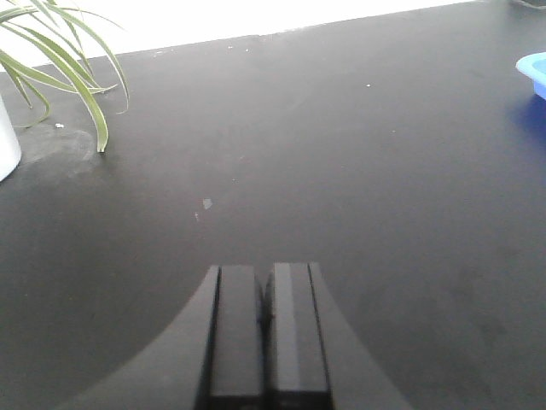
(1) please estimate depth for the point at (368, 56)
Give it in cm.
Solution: It's 61 centimeters away.
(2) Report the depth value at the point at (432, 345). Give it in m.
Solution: Somewhere near 0.23 meters.
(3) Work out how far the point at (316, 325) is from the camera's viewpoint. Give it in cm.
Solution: About 9 centimeters from the camera.
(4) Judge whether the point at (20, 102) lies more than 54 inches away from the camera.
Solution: no
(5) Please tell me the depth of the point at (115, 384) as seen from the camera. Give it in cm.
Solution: Estimated at 7 centimeters.
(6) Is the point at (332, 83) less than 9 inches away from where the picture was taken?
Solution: no
